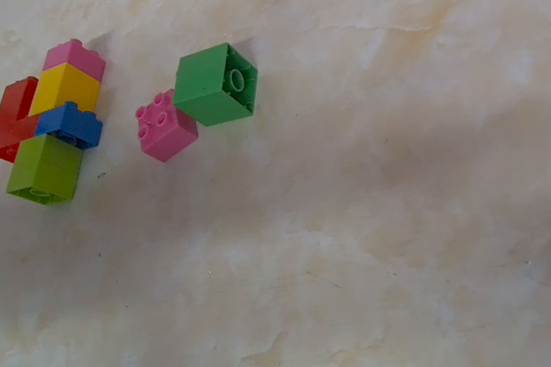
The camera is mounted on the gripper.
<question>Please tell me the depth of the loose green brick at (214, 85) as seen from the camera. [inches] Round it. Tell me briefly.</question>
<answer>The camera is 11 inches from the loose green brick at (214, 85).</answer>
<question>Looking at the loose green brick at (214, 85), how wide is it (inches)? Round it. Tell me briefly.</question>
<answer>Best guess: 2 inches.</answer>
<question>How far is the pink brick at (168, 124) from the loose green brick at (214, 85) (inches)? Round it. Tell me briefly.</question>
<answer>That's roughly 2 inches.</answer>
